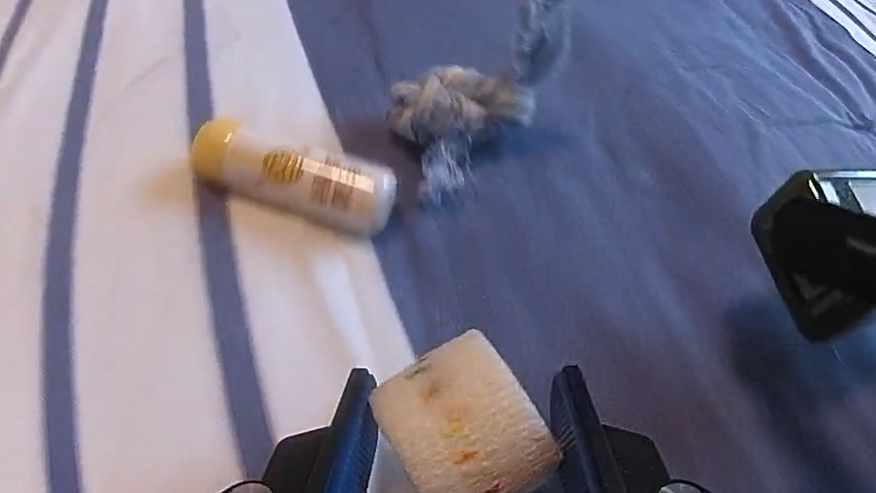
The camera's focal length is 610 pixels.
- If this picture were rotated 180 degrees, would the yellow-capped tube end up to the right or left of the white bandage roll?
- right
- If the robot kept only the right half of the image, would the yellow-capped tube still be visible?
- no
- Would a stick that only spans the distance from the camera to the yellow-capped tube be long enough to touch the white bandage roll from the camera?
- yes
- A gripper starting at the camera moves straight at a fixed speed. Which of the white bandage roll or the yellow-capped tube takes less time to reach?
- the white bandage roll
